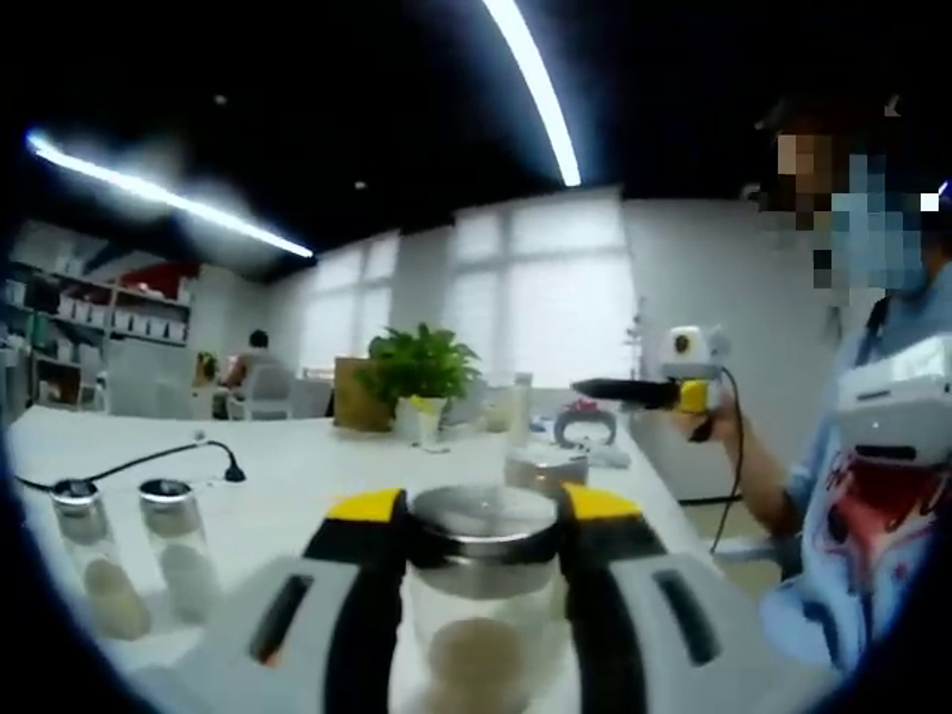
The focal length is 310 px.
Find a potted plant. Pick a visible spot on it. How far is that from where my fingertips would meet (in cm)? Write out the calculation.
Where the fingertips would meet: at (478, 472), depth ≈ 12.4 cm
Potted plant: at (424, 363), depth ≈ 94.0 cm
Ahead = object depth − fingertip depth = 94.0 − 12.4 = 81.6 cm
Right of the fingertips ≈ -18.0 cm
Down from the fingertips ≈ -1.8 cm
Total distance = √(ahead² + right² + down²) = √(81.6² + (-18.0)² + (-1.8)²) = 83.6 cm
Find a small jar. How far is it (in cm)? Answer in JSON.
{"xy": [484, 542], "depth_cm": 7.8}
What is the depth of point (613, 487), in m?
0.465
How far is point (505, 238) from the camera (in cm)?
279.2
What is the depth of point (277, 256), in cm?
405.5
